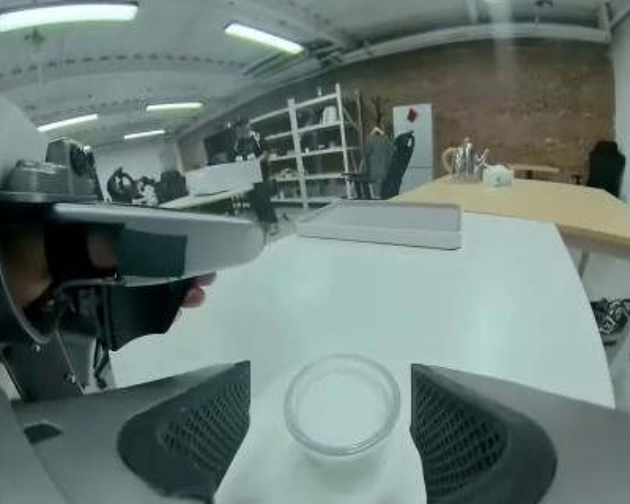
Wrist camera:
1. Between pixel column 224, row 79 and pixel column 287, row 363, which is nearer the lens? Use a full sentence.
In the depth comparison of pixel column 287, row 363 and pixel column 224, row 79, the closer one is pixel column 287, row 363.
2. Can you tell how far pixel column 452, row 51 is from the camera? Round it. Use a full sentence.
Pixel column 452, row 51 sits 2.4 meters from the camera.
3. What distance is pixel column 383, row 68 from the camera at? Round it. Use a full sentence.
Looking through the camera, pixel column 383, row 68 is about 3.1 meters away.
